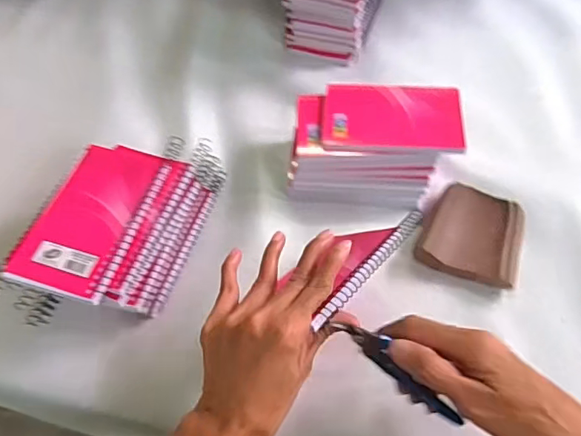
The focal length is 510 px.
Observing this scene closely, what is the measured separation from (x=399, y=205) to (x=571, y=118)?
22.9 cm

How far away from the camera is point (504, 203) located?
0.476 meters

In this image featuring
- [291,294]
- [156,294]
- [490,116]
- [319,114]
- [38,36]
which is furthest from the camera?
[38,36]

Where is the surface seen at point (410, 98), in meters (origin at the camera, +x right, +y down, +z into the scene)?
(0.117, -0.116, 0.494)

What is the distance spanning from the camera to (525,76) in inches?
23.21

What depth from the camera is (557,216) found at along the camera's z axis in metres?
0.485

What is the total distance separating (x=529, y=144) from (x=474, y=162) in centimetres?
6.3

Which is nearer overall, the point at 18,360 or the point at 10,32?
the point at 18,360

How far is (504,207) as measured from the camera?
47.4 centimetres

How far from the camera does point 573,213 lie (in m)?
0.488

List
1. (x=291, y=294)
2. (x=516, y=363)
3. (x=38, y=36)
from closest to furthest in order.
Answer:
(x=516, y=363), (x=291, y=294), (x=38, y=36)

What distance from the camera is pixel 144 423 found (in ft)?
1.359

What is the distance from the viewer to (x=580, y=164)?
1.694 ft

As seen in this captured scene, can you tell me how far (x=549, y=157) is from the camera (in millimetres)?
524

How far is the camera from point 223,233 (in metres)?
0.492

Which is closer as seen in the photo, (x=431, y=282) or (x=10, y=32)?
(x=431, y=282)

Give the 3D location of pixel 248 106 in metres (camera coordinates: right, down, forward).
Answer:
(-0.049, -0.130, 0.590)

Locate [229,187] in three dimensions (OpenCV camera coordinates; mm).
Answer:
(-63, -32, 520)

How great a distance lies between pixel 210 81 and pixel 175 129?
85 millimetres

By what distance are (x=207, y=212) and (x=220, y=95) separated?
17.2 cm

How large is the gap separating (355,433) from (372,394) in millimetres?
33

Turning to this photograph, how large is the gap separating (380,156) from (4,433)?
1320 mm
